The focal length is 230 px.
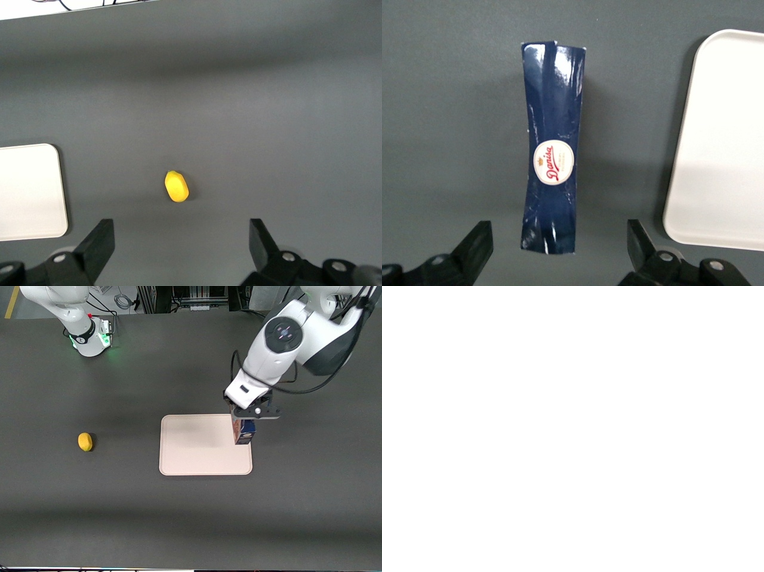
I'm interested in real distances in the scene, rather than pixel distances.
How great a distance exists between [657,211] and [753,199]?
0.407 ft

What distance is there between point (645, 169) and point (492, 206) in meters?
0.195

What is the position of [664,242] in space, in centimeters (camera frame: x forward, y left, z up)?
(30.4, -11.8, -12.8)

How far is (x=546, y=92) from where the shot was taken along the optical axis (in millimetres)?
142

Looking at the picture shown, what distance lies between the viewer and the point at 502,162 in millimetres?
274

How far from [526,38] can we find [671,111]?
0.590 feet

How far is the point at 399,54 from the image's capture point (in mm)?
246

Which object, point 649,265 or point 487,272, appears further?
point 487,272

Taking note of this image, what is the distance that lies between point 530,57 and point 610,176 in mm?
186

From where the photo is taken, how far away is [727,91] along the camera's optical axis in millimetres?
259

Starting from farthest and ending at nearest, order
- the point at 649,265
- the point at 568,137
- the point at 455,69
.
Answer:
the point at 455,69 > the point at 568,137 > the point at 649,265

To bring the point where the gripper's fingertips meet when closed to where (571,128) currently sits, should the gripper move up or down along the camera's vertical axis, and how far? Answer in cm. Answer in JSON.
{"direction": "up", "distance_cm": 6.4}

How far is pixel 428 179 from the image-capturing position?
278mm

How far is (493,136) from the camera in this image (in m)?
0.265

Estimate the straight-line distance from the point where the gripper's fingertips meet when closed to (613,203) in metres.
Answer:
0.145

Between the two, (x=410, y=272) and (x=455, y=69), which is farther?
(x=455, y=69)

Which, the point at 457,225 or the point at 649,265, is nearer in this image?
the point at 649,265

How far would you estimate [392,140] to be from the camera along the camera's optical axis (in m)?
0.266

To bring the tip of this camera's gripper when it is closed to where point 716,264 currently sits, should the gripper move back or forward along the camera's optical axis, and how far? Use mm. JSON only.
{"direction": "back", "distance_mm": 70}

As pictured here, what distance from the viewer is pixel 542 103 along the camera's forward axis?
0.470 feet

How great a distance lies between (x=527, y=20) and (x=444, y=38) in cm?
9.0

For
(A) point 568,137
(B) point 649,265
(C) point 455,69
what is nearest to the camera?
(B) point 649,265

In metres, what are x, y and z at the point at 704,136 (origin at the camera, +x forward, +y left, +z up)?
(0.273, -0.154, 0.011)

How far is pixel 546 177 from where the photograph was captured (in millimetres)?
150

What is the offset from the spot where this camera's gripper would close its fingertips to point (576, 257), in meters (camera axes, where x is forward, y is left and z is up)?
(0.142, -0.014, -0.096)

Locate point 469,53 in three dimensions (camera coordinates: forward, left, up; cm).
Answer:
(24.6, 11.2, 9.9)

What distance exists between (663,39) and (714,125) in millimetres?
116
